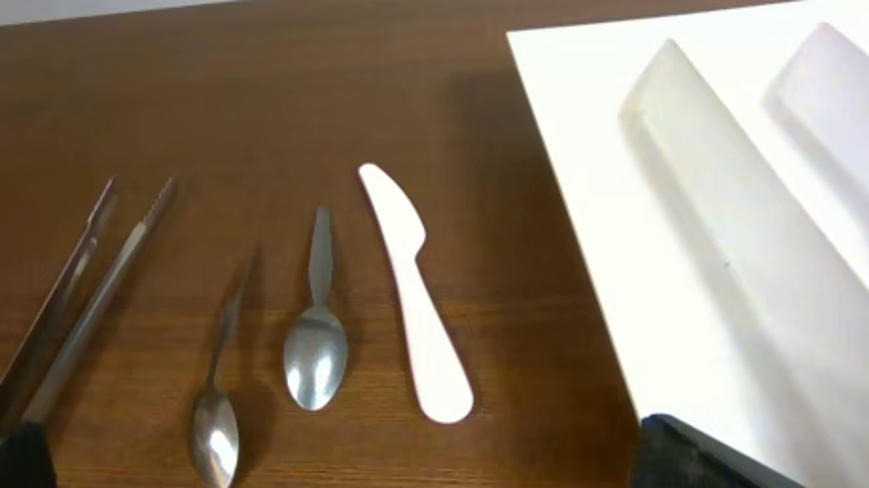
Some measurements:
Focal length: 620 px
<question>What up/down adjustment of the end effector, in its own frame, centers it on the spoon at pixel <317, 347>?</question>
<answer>down: 91mm</answer>
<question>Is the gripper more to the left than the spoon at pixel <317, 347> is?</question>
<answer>nope</answer>
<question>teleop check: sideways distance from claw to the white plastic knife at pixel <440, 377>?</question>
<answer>right: 41mm</answer>
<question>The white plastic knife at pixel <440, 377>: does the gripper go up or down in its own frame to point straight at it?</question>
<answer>down</answer>
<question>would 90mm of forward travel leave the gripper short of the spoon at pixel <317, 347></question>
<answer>yep</answer>
